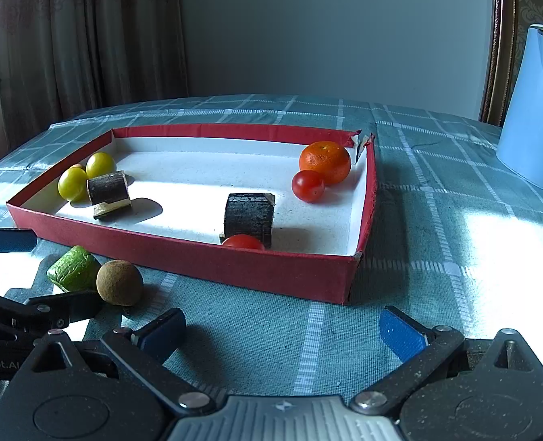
I'd like the distance from the camera to the red tray near (189,259). In inches, please. A rough figure will do. Leave out the unit. -> 7
Which one is more distant from the lens: the brown round fruit near (119,282) or the orange fruit near (325,162)? -> orange fruit
What depth would a depth sensor at the camera report for the checked cloth near (467,253) in inches? A rough figure will do. Leave out the unit. -> 7
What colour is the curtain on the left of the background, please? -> Dark greyish brown
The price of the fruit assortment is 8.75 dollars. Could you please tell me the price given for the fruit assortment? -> The price given for the fruit assortment is 8.75 dollars.
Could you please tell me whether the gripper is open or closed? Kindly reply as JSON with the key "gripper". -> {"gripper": "open"}
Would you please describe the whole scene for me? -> A shallow box lid with a few small round fruits and dark cylindrical pieces inside rests on a table covered with a checked cloth. A green wrapped item and a brown round item sit on the cloth beside it, and black gripper parts are visible in the foreground. Behind the table are a plain wall and a dark curtain on the left.
